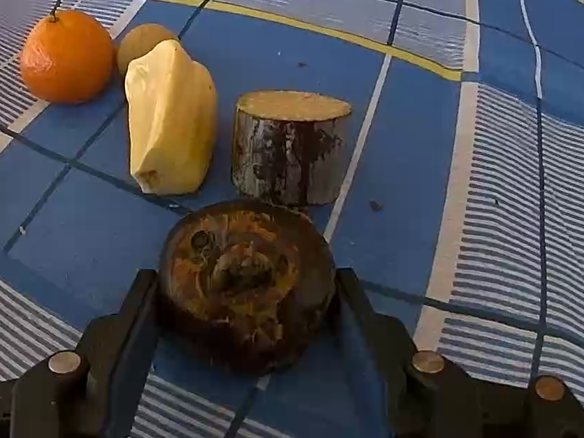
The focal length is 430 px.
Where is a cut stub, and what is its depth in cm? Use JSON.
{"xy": [290, 136], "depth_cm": 11.5}
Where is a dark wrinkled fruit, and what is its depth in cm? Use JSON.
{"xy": [247, 272], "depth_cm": 9.9}
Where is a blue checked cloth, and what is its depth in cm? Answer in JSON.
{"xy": [573, 190], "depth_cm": 13.4}
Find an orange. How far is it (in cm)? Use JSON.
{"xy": [65, 61], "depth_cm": 15.3}
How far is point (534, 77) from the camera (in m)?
0.173
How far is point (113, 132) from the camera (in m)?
0.161
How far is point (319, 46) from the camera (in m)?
0.188
